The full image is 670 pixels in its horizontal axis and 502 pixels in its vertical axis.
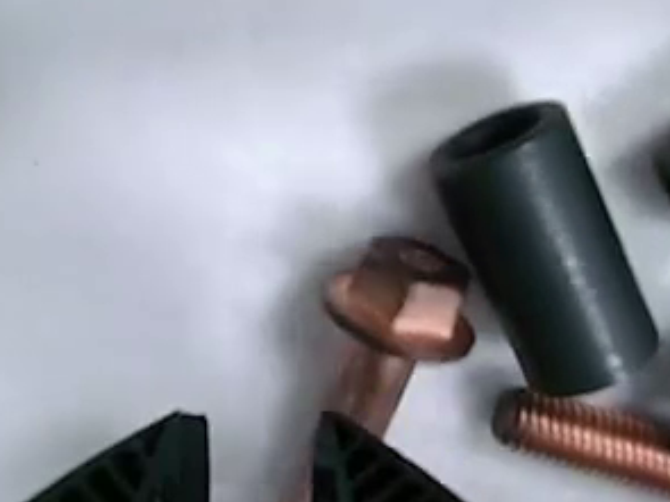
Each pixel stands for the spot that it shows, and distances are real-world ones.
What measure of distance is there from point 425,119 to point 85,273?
5.3 cm

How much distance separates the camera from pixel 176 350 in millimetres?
151

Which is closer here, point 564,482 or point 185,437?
point 185,437

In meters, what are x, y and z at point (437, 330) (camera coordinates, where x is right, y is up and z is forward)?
(0.014, -0.011, 0.144)

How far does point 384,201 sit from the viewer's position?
14.7cm

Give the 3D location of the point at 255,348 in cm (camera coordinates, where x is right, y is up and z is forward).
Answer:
(-1.2, -1.5, 15.2)

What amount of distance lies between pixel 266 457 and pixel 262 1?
0.068 m

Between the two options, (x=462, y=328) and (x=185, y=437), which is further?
(x=462, y=328)

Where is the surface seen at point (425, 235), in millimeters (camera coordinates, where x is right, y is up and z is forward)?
(13, 2, 149)

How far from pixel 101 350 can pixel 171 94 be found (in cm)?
4.0

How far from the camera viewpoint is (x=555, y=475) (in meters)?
0.162

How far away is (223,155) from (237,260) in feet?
0.050

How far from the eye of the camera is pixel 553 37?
14.2 centimetres

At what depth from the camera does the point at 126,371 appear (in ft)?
0.497

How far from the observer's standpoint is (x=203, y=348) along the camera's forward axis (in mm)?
151

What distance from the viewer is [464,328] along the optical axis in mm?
148

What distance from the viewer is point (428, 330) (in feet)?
0.473

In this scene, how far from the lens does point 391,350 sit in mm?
146

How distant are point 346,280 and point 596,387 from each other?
0.037 metres
